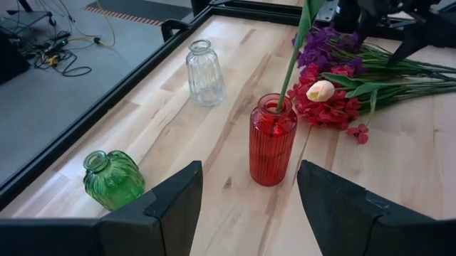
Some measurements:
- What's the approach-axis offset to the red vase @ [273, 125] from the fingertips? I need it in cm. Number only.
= 12.7
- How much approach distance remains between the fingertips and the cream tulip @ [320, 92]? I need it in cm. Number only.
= 24.0
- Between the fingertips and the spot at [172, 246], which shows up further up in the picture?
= the fingertips
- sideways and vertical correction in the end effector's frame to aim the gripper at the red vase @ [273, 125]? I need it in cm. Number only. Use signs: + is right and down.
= [3.3, 2.1]
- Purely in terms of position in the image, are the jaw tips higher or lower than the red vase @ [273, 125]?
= lower
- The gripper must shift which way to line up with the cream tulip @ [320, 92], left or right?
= right
